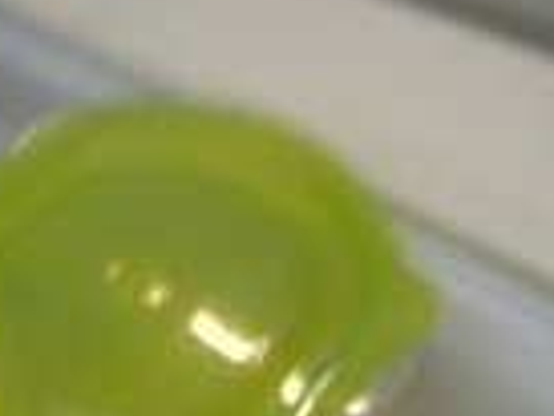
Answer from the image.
What's the depth of pixel <503, 191> in this frame? A rough figure will do. Reply in plain English.
I'd estimate 248 millimetres.
Compare the depth of the tub at <167, 304> and pixel <515, 313>. Which is farther? Reply in plain English.
That's pixel <515, 313>.
From this vantage point, how far off is pixel <539, 143>? A rough figure will do. Reply in plain English.
Looks like 260 millimetres.
